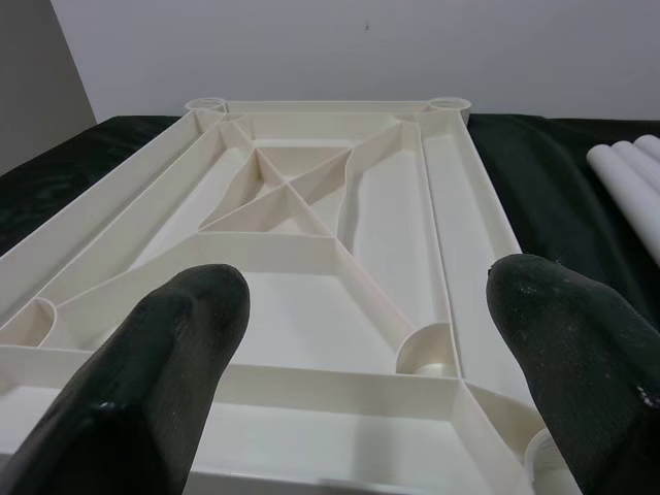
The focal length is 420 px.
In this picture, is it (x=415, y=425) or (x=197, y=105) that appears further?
(x=197, y=105)

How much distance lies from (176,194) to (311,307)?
7.20 inches

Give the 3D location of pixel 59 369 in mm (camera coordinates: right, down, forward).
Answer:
(-123, 55, 189)

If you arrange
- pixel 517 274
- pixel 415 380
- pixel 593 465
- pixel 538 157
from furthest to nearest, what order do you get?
pixel 538 157, pixel 415 380, pixel 517 274, pixel 593 465

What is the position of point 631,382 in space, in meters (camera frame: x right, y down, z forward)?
(0.042, 0.019, 0.059)

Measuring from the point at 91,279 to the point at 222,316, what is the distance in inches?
8.48

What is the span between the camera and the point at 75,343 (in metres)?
0.220

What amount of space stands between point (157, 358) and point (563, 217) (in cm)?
35.2

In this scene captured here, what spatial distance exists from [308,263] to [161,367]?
0.686 ft

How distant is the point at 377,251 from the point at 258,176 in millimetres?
155

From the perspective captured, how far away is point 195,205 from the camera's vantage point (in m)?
0.354

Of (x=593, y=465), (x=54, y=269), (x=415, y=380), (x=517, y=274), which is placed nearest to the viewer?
(x=593, y=465)

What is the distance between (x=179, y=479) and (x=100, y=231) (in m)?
0.266

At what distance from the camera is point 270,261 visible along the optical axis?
272 millimetres

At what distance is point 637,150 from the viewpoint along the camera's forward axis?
1.321 ft

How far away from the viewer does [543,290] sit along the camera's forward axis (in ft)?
0.264

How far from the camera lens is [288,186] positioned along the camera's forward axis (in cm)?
32.3

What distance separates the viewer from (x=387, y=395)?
0.172 m

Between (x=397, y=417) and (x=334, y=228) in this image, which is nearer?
(x=397, y=417)

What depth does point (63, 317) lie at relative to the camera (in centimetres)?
21.8

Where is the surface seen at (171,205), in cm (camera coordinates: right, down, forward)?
(-13.4, -3.5, 34.9)

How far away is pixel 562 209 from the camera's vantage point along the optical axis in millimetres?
350

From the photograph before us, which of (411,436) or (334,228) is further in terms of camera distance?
(334,228)
